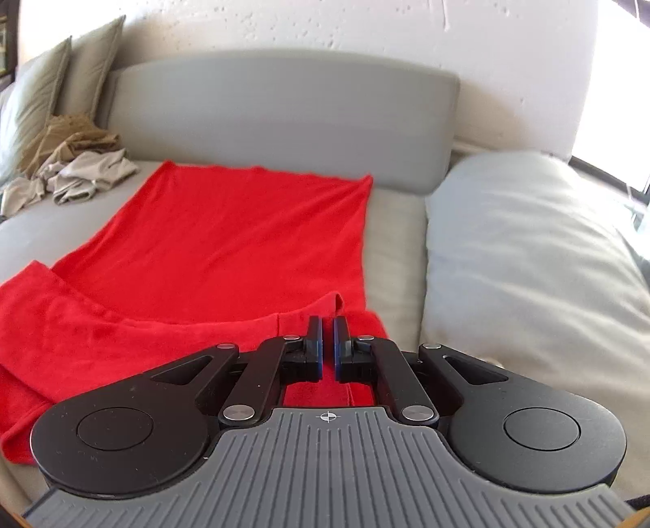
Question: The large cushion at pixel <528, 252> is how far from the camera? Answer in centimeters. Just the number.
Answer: 26.9

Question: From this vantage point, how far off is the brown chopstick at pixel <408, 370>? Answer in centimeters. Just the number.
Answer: can't see any brown chopstick

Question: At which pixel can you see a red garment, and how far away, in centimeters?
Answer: <228, 228>, 36.9 cm

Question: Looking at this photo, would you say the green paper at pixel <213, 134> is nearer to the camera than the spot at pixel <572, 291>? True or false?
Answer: not in view

